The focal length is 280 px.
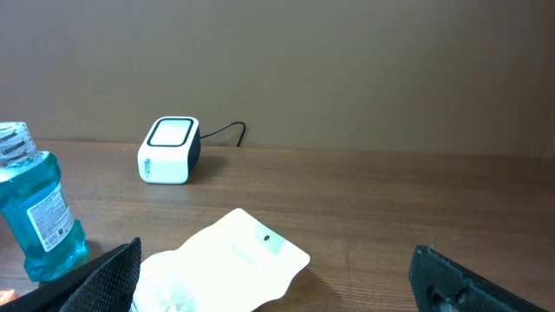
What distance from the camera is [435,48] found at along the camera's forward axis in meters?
0.524

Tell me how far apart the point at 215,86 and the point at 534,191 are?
2.027 feet

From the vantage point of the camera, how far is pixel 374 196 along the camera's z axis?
46.4 centimetres

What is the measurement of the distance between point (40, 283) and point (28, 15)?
557 mm

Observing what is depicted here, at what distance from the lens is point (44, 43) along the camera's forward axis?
1.944ft

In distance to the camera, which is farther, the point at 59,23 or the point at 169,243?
the point at 59,23

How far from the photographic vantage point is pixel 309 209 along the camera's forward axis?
0.432m

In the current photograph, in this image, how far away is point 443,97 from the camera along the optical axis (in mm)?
562

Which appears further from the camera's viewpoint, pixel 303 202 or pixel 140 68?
pixel 140 68

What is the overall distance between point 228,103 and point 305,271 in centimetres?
40.3

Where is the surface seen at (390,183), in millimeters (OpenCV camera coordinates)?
(205, 50, 498)

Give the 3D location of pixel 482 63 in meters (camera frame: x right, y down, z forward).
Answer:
(0.394, -0.173, 0.528)

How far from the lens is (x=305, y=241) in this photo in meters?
0.369

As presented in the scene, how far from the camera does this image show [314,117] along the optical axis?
0.606 meters

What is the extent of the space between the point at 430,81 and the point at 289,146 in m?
0.314

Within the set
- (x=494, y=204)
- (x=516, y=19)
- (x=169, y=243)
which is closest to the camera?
(x=169, y=243)

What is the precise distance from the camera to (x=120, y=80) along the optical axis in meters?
0.611

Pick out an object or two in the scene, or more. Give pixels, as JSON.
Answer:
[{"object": "dark cable", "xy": [235, 123]}]
